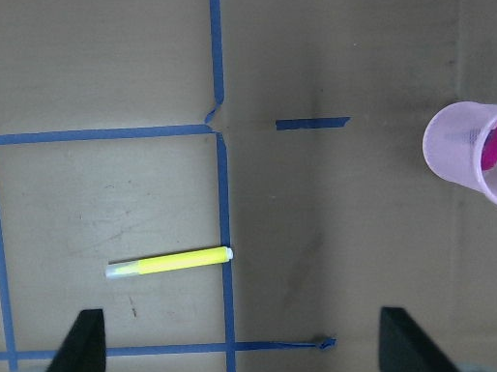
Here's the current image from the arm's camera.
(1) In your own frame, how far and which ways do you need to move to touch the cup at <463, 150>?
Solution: Should be 201 mm to the right, 36 mm up and 219 mm forward.
